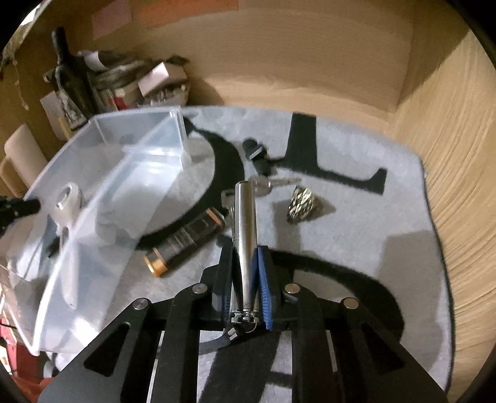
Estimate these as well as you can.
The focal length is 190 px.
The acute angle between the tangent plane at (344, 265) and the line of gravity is 90°.
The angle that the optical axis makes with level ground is 52°.
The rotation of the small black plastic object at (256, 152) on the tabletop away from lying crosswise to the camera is 67°.
